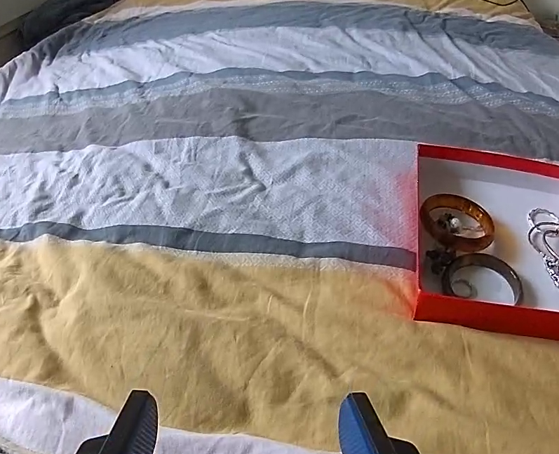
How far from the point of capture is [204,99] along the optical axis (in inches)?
25.79

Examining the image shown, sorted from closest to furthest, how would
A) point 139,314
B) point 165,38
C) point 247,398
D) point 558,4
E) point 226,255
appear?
point 247,398, point 139,314, point 226,255, point 165,38, point 558,4

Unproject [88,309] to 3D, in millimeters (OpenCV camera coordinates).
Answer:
(-166, 68, 345)

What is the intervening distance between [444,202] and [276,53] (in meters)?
0.554

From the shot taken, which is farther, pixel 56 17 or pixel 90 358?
pixel 56 17

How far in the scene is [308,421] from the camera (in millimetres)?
269

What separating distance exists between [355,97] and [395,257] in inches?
13.34

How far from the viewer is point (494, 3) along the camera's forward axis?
122.2 centimetres

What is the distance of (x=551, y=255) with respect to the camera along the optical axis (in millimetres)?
363

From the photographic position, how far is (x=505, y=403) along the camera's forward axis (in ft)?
0.839

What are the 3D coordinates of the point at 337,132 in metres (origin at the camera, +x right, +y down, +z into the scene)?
(0.074, -0.122, 0.545)

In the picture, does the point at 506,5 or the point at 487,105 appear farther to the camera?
the point at 506,5

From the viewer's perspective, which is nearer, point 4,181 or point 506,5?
point 4,181

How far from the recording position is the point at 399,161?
19.08 inches

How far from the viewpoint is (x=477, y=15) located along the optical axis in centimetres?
115.7

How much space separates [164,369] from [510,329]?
0.270 m

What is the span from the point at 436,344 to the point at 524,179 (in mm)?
251

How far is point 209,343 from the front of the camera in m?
0.313

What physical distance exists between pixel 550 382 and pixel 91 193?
51.3 cm

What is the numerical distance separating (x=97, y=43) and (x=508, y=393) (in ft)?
4.418

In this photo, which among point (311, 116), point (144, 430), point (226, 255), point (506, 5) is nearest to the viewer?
point (144, 430)

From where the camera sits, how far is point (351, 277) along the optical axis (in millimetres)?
363

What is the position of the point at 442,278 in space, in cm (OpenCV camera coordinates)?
(14.0, 4.1, 35.0)
